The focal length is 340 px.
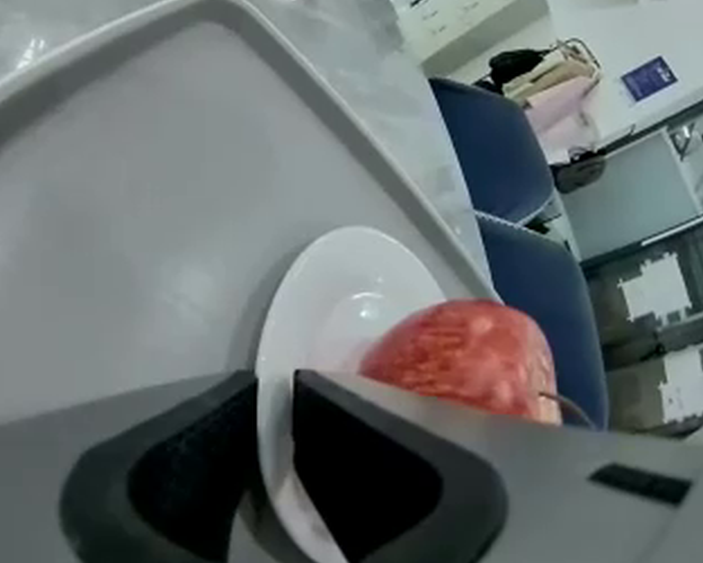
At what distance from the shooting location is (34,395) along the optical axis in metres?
0.067

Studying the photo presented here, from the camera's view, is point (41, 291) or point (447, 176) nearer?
point (41, 291)

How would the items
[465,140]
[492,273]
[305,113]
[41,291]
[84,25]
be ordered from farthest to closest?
[465,140] → [492,273] → [305,113] → [84,25] → [41,291]

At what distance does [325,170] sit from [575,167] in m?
3.051

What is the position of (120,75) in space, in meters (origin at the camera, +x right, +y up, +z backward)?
(-0.087, 0.078, -0.095)

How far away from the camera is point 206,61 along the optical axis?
13.1 centimetres

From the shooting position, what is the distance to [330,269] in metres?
0.141

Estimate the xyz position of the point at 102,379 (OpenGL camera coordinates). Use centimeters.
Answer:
(-7.0, -3.2, -8.3)

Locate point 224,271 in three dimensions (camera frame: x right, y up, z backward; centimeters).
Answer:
(-4.7, 0.3, -12.3)

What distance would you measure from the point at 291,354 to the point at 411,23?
4606 millimetres

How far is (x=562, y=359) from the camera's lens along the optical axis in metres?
0.434

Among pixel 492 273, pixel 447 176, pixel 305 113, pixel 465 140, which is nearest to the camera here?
pixel 305 113

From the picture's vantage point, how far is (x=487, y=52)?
333.9 centimetres

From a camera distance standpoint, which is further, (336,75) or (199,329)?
(336,75)

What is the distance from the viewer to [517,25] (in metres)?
3.004

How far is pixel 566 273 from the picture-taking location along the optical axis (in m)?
0.458

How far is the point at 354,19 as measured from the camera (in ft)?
1.145

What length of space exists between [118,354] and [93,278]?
2.5 centimetres

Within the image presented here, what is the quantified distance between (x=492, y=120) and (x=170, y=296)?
0.820m

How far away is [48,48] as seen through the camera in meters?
0.084

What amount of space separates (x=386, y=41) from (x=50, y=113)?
0.460 m

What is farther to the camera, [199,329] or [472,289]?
[472,289]

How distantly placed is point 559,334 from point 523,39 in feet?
13.365
